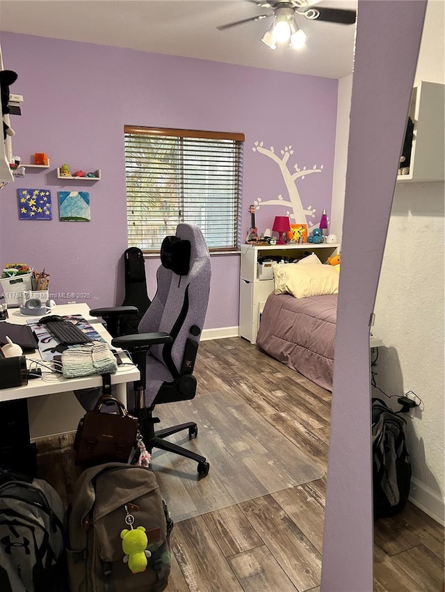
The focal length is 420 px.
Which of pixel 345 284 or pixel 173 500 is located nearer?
pixel 345 284

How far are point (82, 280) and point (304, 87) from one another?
9.75 feet

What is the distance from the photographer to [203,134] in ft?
13.4

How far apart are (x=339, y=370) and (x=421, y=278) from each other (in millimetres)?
392

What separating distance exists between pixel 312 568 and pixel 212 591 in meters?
0.40

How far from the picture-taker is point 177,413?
112 inches

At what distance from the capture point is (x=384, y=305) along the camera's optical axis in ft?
3.08

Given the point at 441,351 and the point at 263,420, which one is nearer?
the point at 441,351

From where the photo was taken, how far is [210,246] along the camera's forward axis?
4422 millimetres

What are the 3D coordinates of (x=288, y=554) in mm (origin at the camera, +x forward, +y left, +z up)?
(1709, -267, -1040)

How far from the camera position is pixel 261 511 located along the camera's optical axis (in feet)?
6.41

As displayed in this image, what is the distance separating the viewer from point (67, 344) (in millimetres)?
1855

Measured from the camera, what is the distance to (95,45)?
11.7ft

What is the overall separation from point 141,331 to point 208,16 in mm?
2305

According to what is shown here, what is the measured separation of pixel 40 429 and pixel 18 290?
90 centimetres

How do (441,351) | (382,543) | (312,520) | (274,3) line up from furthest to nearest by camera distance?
1. (274,3)
2. (312,520)
3. (382,543)
4. (441,351)

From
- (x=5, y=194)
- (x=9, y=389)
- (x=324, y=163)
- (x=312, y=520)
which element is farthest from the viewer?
(x=324, y=163)

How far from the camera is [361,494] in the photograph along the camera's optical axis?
3.50 ft

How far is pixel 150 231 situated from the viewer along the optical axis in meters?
4.16

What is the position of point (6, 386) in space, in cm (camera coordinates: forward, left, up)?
(140, 71, -30)

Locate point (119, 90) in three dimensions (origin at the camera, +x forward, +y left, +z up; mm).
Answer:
(3715, 903, 1799)

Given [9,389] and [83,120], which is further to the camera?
[83,120]

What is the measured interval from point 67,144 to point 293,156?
2250 mm
